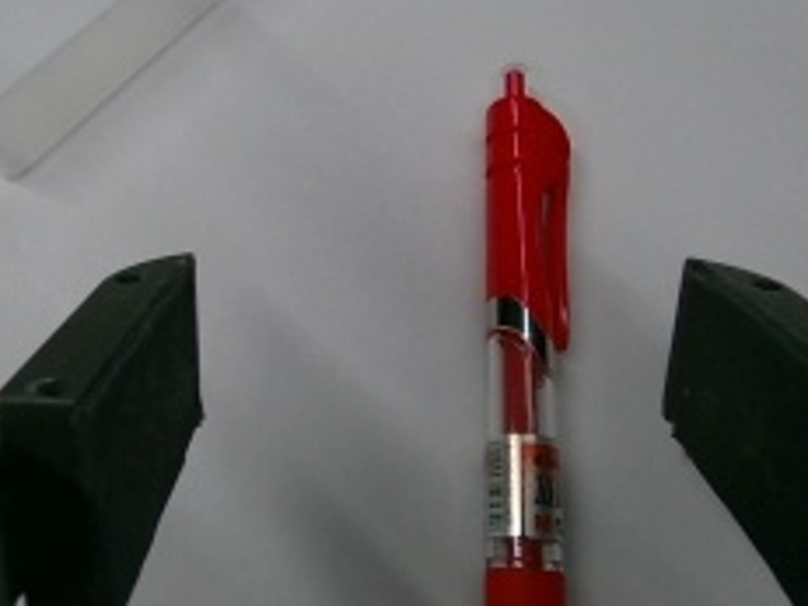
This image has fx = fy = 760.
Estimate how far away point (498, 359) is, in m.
0.128
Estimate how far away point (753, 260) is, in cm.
14.0
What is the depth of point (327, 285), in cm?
14.1
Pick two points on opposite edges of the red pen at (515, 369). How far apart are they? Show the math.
Physical span ~ 1.0 cm
Edge pixels: (487, 369), (550, 369)
Span in pixels = 550 - 487 = 63 px
